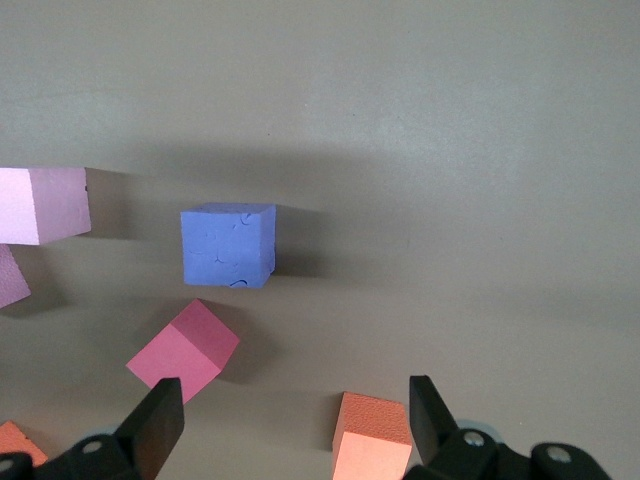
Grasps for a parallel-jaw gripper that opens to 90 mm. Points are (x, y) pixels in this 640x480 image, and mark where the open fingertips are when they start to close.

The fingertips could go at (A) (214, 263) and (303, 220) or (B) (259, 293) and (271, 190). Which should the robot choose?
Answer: B

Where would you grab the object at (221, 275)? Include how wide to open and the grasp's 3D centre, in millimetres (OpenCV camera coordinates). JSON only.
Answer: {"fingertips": [[238, 290], [241, 190]], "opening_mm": 87, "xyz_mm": [-69, 0, 327]}

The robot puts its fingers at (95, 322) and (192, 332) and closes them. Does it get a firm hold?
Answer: No

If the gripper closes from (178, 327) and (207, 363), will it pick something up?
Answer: No

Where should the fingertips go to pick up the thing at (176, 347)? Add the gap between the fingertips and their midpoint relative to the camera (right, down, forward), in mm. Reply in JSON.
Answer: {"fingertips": [[149, 323], [223, 378]], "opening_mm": 83, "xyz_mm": [-123, 100, 351]}

